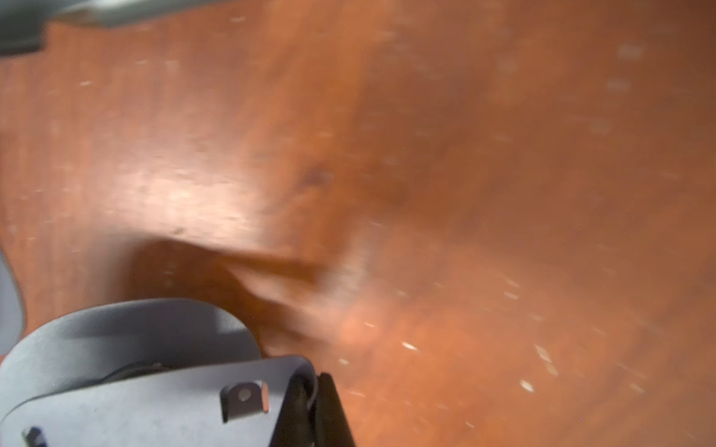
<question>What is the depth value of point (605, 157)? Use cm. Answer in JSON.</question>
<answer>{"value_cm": 11.1}</answer>
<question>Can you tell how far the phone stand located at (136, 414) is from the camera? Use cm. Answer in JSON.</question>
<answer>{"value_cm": 7.7}</answer>
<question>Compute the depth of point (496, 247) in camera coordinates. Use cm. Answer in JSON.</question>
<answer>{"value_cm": 12.0}</answer>
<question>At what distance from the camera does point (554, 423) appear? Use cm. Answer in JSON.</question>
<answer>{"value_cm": 16.3}</answer>
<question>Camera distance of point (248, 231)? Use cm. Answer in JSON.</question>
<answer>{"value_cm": 10.4}</answer>
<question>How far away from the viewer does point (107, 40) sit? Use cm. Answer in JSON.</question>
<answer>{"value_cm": 7.5}</answer>
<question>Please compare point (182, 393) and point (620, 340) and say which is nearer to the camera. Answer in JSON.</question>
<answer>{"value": "point (182, 393)"}</answer>
